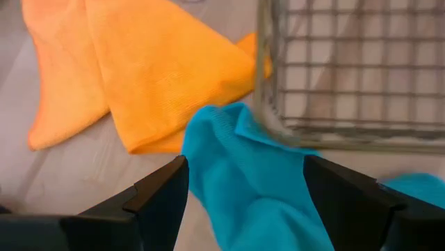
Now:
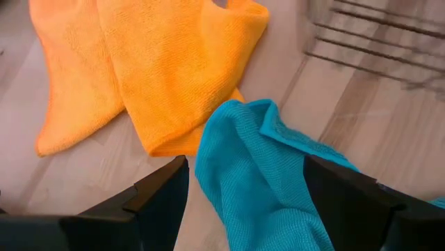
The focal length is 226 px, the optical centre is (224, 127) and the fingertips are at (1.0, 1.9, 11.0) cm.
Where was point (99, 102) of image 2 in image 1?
[88, 101]
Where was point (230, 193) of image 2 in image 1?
[213, 188]
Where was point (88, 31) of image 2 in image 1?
[79, 33]
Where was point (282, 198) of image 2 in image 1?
[259, 187]
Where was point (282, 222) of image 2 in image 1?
[260, 210]
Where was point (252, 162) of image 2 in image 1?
[230, 159]
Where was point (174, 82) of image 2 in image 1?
[154, 91]
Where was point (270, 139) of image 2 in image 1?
[244, 138]
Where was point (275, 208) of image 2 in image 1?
[254, 198]
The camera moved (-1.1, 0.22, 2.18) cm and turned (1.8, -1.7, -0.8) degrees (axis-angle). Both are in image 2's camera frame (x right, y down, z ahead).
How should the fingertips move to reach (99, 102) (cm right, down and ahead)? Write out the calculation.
In image 1: (88, 101)
Lens distortion: small
Without the rotation = (88, 101) rotated by (-1.8, 1.7, 0.8) degrees = (98, 107)
Parallax in y = 107 − 102 = 5 px, too small to triangulate
Estimated depth ≈ 22.7 cm
Right of the camera = (x − centre x) × depth / focal length = (99 − 224) × 22.7 / 226 = -12.6 cm
Down from the camera = (y − centre y) × depth / focal length = (102 − 127) × 22.7 / 226 = -2.5 cm
From the fingertips = (right, down, depth) − fingertips = (-12.6, -2.5, 22.7) − (1.0, 1.9, 11.0) = (-13.6, -4.4, 11.7) cm
Would closing now pinch that exact spot? no
